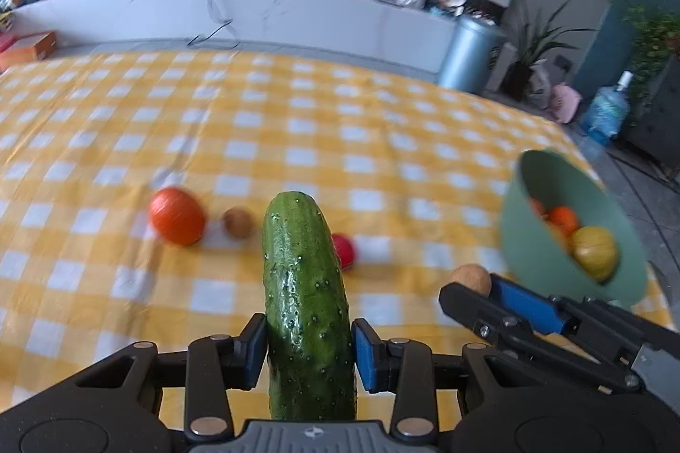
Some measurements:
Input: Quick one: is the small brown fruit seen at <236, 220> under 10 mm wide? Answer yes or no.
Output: no
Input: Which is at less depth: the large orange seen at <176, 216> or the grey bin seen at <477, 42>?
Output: The large orange, I think.
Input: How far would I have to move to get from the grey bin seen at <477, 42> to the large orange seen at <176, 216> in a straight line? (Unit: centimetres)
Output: I'd say 159.7 cm.
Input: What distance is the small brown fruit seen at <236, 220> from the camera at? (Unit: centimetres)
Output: Roughly 27.2 cm.
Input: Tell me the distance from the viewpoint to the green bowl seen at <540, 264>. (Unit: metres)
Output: The depth is 0.252 m.
